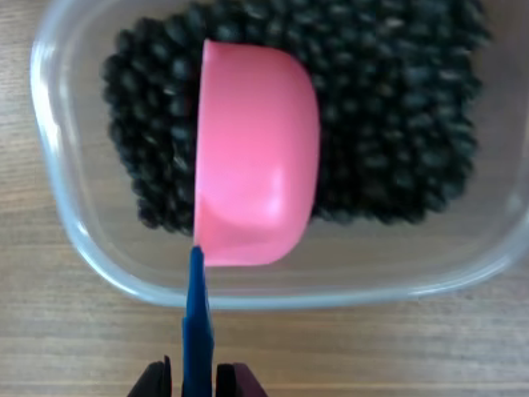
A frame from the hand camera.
Question: Teleop here, how wide is the pink scoop so I can set the jaws (centimetres)? Leave out the unit.
Answer: 4.3

Question: Give me the range from the camera to the bowl at [367, 261]. [centimetres] Leave out the unit.
Answer: 22.2

Question: What would a ruler say the pink scoop is, lengthwise (centimetres)? Leave out the unit.
Answer: 7.7

